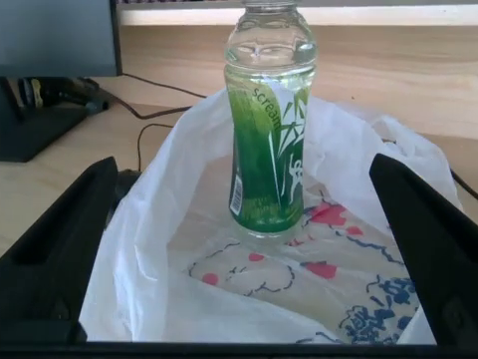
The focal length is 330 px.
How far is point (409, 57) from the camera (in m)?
0.434
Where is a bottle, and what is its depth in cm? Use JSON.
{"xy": [271, 46], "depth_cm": 21.1}
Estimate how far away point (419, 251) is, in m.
0.092
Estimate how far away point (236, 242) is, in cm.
30.9
